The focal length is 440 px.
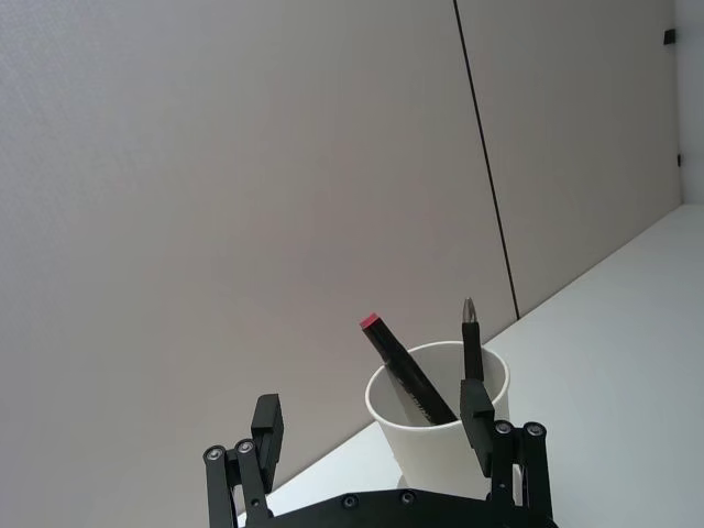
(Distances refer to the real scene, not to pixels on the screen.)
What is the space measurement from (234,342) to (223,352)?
1.1 cm

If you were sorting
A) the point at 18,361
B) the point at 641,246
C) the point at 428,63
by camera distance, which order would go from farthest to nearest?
the point at 641,246
the point at 428,63
the point at 18,361

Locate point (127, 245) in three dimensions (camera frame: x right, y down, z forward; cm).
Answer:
(-15.6, -0.8, 29.6)

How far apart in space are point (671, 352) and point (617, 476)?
16.1 centimetres

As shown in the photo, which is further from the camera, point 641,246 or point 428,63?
point 641,246

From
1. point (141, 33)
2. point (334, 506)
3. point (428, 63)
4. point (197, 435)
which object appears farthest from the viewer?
point (428, 63)

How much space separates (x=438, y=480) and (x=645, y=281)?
42.4 cm

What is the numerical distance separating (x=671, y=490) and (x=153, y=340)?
1.193ft

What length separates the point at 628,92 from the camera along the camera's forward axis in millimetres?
585

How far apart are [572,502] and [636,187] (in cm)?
50.1

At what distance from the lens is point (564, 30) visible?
51.0 centimetres

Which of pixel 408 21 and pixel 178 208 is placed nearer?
pixel 178 208

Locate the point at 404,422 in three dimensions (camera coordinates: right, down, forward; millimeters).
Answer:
(34, 114, 297)

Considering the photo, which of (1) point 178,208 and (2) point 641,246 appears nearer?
(1) point 178,208

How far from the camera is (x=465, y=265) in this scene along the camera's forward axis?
469mm

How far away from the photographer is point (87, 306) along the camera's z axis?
28.6 centimetres

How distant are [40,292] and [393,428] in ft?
0.770

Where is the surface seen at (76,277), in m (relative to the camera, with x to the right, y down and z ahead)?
(-0.182, 0.013, 0.282)

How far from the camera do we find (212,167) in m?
0.322

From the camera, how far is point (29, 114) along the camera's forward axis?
0.858 ft

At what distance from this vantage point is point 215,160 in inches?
12.69

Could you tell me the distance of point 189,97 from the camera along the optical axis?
30.9 centimetres

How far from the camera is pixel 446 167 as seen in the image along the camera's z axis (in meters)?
0.442
